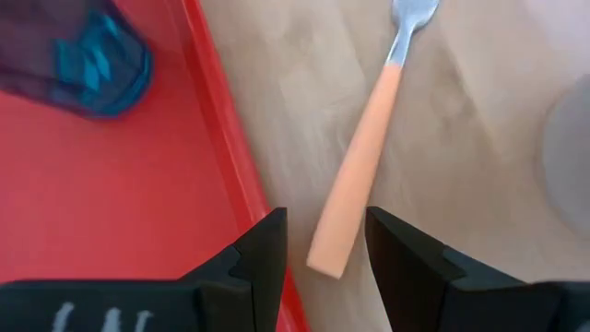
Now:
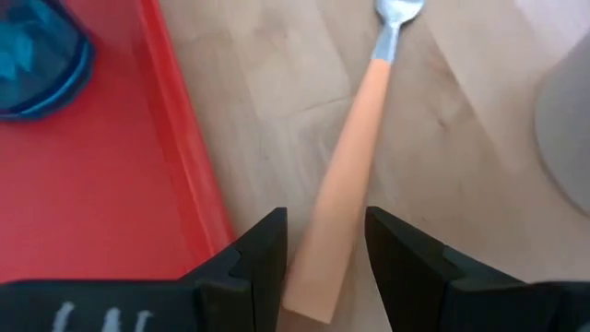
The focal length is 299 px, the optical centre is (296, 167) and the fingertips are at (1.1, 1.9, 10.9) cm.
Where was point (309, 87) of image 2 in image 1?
[330, 86]
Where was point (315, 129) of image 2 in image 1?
[335, 124]
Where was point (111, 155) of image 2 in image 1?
[173, 147]
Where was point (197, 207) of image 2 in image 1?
[243, 188]
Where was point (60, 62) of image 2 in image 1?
[129, 72]
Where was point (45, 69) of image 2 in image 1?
[120, 78]
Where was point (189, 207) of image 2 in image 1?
[236, 187]
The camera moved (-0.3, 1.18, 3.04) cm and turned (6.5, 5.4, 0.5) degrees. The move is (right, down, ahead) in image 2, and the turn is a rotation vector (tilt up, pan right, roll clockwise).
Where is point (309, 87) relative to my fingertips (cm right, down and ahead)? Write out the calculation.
Same point in image 1: (330, 86)
Lens distortion: small
With the camera's turn undone = (330, 86) rotated by (-6.5, -5.4, -0.5) degrees = (301, 122)
Disparity in y = 122 - 87 = 35 px
Pixels from centre = 122 - 167 = -45 px
Depth = (focal length · move down - pixels from centre · move ahead) / disparity = (299 · 1.18 - (-45) · 3.04) / 35 = (352.82 - (-136.8)) / 35 = 489.62 / 35 = 14.0 cm
Right of the camera = (x - centre x) · depth / focal length = (309 - 296) · 14.0 / 299 = 0.6 cm
Down from the camera = (y - centre y) · depth / focal length = (87 - 167) · 14.0 / 299 = -3.7 cm
From the fingertips = (right, down, depth) - fingertips = (0.6, -3.7, 14.0) - (1.1, 1.9, 10.9) = (-0.5, -5.6, 3.1) cm
Between the fingers? no
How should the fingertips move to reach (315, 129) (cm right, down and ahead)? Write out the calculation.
Same point in image 1: (335, 124)
Lens distortion: small
With the camera's turn undone = (335, 124) rotated by (-6.5, -5.4, -0.5) degrees = (306, 158)
Disparity in y = 158 - 129 = 29 px
Pixels from centre = 158 - 167 = -9 px
Depth = (focal length · move down - pixels from centre · move ahead) / disparity = (299 · 1.18 - (-9) · 3.04) / 29 = (352.82 - (-27.36)) / 29 = 380.18 / 29 = 13.1 cm
Right of the camera = (x - centre x) · depth / focal length = (315 - 296) · 13.1 / 299 = 0.8 cm
Down from the camera = (y - centre y) · depth / focal length = (129 - 167) · 13.1 / 299 = -1.7 cm
From the fingertips = (right, down, depth) - fingertips = (0.8, -1.7, 13.1) - (1.1, 1.9, 10.9) = (-0.3, -3.6, 2.2) cm
Between the fingers? no
